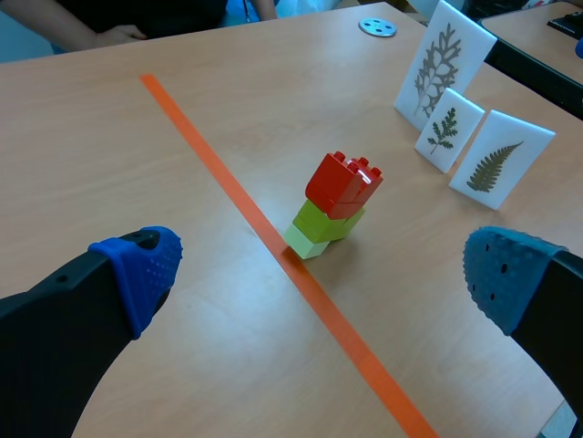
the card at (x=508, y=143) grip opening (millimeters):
64
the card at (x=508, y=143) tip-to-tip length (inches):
4
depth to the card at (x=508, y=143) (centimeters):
38
